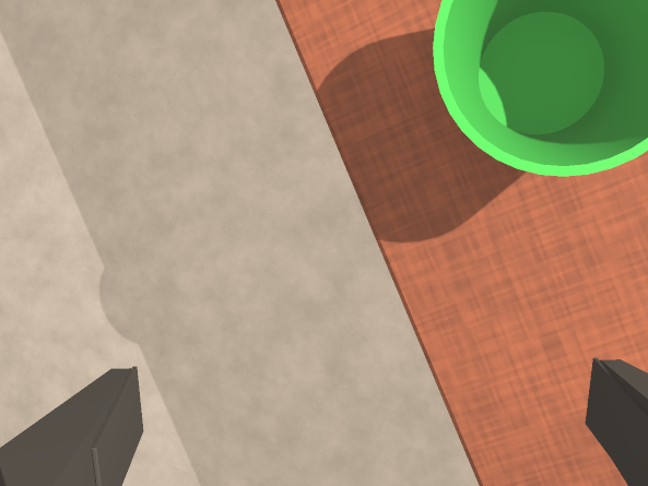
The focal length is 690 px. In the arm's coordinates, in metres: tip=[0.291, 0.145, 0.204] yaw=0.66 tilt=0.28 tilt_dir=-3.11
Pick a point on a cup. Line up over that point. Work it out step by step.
Cup: pixel (546, 80)
Spot straight below the gripper: (425, 251)
Gap right in the picture ≈ 0.047 m
Gap up in the picture ≈ 0.071 m
Picture right, in the arm's axes = (cos(yaw), sin(yaw)) = (cos(0.66), sin(0.66)) = (0.790, 0.613)
Picture up, in the arm's axes = (-sin(yaw), cos(yaw)) = (-0.613, 0.790)
Move = gap right · picture right + gap up · picture up = 0.047 · (0.790, 0.613) + 0.071 · (-0.613, 0.790) = (-0.006, 0.085) m
New position = tip + move = (0.291, 0.145) + (-0.006, 0.085) = (0.285, 0.230) m
Length of the move = √((-0.006)² + 0.085²) = 0.085 m
Lined up already (within 0.02 m)? 0.085 ≥ 0.02, so no
